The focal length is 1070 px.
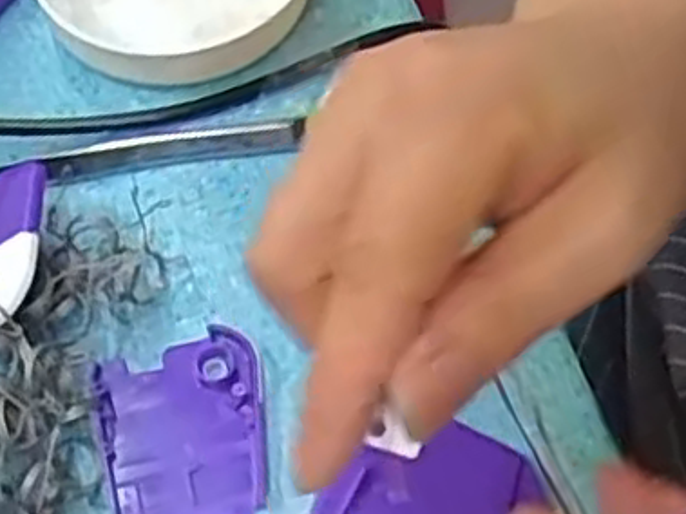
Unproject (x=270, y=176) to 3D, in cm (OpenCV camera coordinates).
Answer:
(-2.6, -2.8, 37.6)

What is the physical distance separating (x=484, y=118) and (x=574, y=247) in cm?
3.1

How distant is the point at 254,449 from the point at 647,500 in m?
0.114

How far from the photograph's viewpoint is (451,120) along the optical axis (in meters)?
0.205

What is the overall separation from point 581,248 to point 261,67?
0.205m

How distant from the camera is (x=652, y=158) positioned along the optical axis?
0.725 feet

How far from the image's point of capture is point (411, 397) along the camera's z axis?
20.4 cm

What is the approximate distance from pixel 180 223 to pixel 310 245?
0.161m

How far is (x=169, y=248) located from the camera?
0.364 m

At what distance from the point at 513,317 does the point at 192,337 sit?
16.5cm

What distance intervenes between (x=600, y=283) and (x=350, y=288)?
5.0 centimetres

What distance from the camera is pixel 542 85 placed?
0.695ft

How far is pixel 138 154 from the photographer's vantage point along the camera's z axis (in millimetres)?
377

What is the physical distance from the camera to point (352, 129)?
21.7 centimetres

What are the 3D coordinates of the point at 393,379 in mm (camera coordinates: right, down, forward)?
(9, 22, 203)

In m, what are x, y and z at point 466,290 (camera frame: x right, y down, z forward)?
(0.023, 0.006, 0.210)

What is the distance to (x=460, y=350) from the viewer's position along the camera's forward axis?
0.207 meters

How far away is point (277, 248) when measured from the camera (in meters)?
0.216
